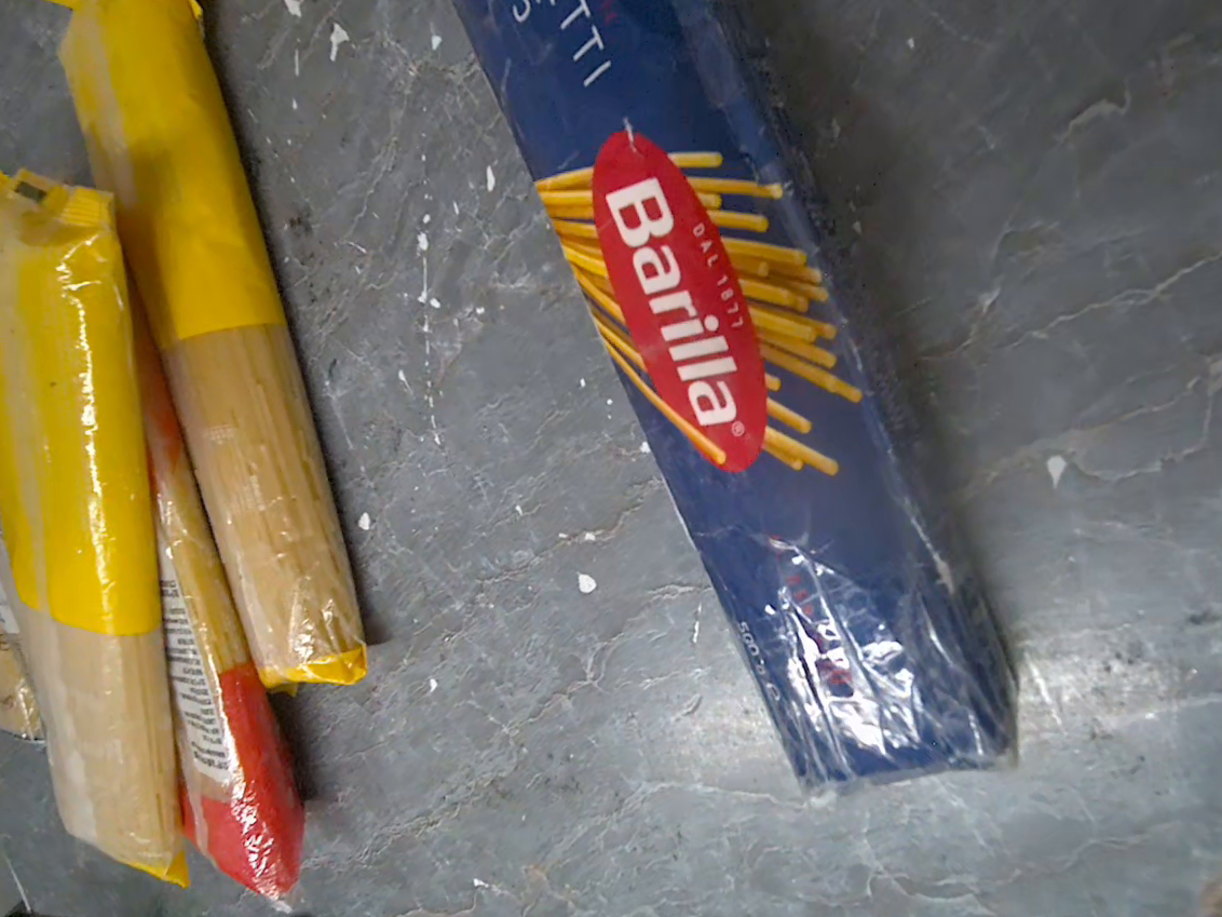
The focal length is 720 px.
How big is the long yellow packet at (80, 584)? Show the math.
Actual size ≈ 28.8 cm
Edge pixels: (23, 172), (119, 859)
Size in the image = √((119 - 23)² + (859 - 172)²) = 694 px
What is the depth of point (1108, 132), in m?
0.171
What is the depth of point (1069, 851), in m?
0.214
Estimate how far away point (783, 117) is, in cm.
18.0
